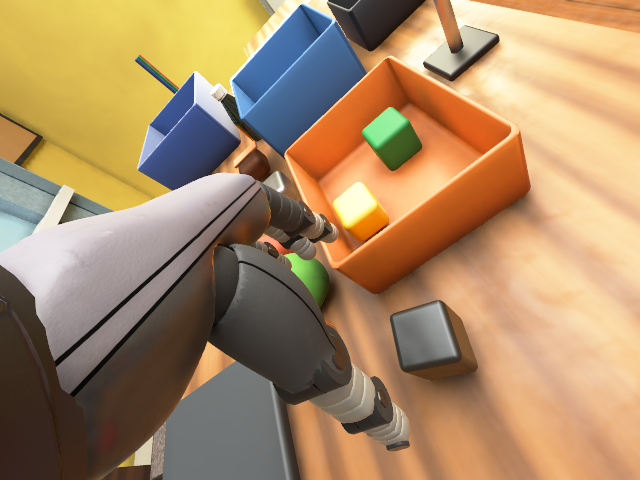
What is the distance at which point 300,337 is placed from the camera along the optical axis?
83 millimetres

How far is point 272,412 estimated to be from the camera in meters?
0.306

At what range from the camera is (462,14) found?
433 mm

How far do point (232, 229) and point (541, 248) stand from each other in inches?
10.16

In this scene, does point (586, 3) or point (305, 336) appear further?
point (586, 3)

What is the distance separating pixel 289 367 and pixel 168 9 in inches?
85.23

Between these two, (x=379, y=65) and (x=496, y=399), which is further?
(x=379, y=65)

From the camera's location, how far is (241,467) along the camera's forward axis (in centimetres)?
29.9

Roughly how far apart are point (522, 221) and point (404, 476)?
0.231 m

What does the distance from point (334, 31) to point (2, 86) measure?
2247 millimetres

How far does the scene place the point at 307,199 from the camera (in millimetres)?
333

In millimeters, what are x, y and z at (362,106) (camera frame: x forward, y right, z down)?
(391, 56, -177)

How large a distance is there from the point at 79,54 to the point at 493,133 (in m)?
2.231

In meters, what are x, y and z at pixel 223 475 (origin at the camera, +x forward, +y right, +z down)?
(0.308, -0.101, 0.245)

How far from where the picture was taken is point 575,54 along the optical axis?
0.299 meters

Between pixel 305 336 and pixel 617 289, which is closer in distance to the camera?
pixel 305 336

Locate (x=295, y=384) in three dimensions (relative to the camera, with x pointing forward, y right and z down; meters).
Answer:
(0.089, -0.007, 0.044)

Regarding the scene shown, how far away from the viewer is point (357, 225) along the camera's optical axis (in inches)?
12.67

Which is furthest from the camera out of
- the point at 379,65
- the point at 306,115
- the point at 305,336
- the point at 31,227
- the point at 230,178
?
the point at 31,227

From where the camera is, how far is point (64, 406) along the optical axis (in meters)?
0.040

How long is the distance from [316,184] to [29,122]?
7.494ft

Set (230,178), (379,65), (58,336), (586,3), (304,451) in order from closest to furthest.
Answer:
(58,336)
(230,178)
(304,451)
(379,65)
(586,3)

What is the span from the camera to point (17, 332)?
1.45 inches
